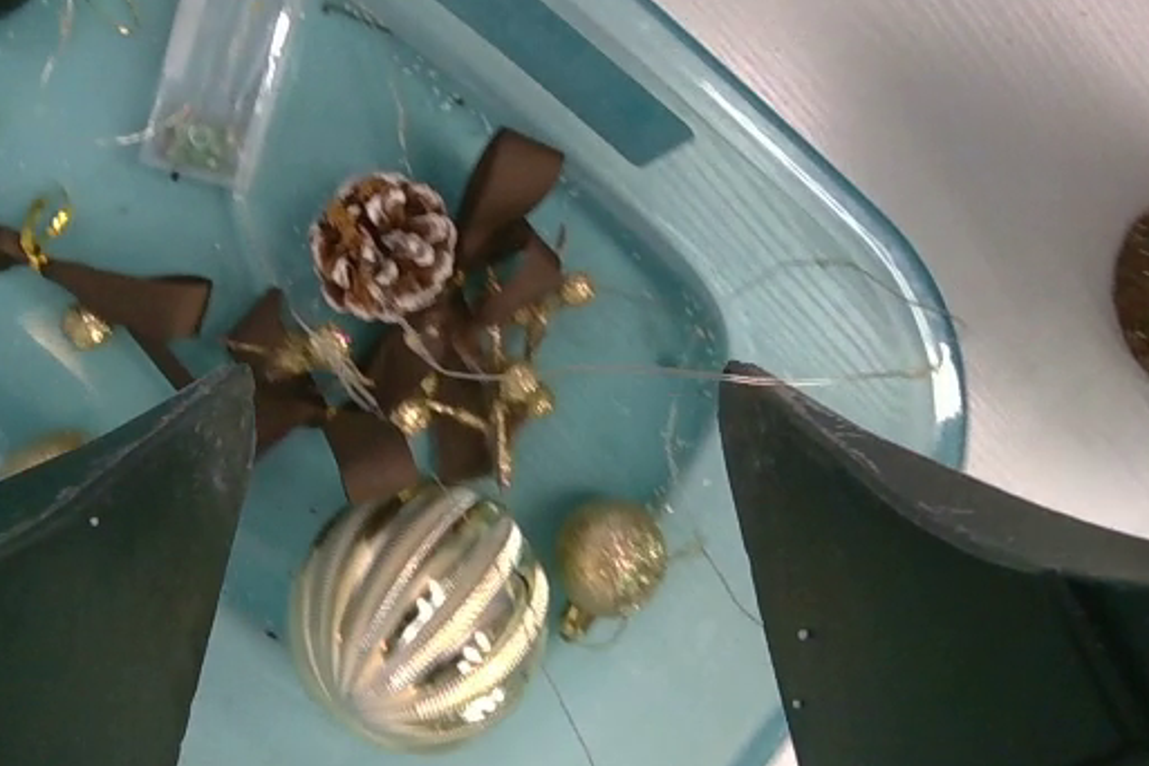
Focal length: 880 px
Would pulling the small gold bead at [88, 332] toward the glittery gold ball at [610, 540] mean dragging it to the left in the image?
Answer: No.
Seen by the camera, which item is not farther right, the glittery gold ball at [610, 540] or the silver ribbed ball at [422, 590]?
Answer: The silver ribbed ball.
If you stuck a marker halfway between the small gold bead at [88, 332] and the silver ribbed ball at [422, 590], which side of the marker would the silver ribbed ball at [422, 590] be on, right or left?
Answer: Right.
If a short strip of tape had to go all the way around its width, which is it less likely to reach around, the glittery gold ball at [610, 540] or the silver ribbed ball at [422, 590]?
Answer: The silver ribbed ball.
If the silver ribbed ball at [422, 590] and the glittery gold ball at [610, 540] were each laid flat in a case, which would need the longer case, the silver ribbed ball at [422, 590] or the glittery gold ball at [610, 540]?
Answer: The silver ribbed ball.
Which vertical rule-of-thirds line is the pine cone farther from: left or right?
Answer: Right.
